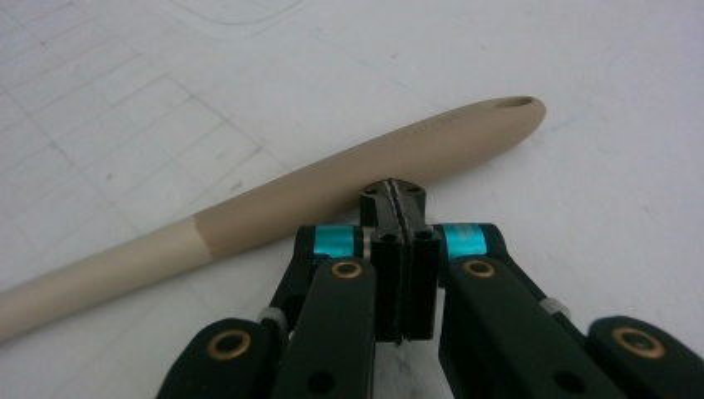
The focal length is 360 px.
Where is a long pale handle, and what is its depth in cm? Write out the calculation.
Location: (454, 140)
Endpoints: (259, 187), (277, 237)
Span in pixels = √((277 − 259)² + (237 − 187)²) = 53 px
Real span ≈ 1.4 cm
Depth = focal length × real span ÷ span in pixels = 360 × 1.4 ÷ 53 = 9.5 cm
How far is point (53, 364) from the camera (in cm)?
9.2
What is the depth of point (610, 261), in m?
0.108
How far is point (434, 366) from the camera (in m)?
0.093
